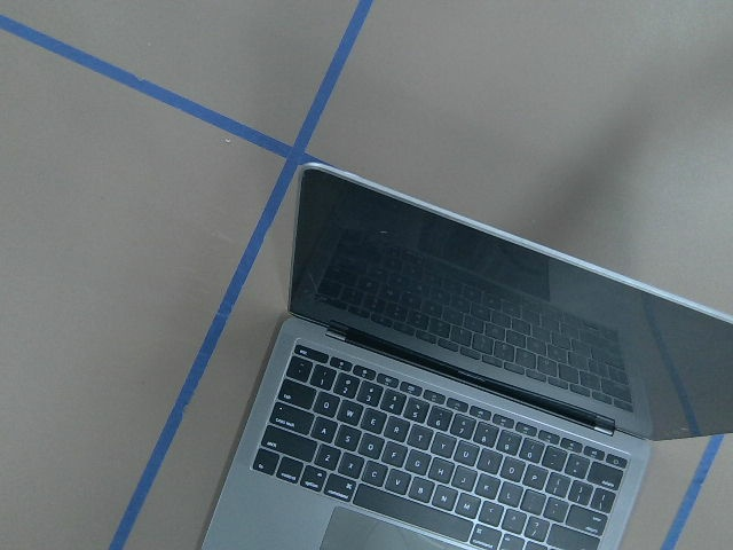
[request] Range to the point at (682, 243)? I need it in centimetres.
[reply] 42.6 centimetres
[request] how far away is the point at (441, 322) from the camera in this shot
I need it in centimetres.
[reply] 33.4 centimetres
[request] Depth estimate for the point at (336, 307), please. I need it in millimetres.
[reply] 368 millimetres
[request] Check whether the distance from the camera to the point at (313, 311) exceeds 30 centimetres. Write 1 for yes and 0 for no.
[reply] 1
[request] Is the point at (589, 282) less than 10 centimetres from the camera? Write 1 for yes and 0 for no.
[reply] 0
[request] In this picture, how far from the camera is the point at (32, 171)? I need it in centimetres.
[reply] 40.8 centimetres
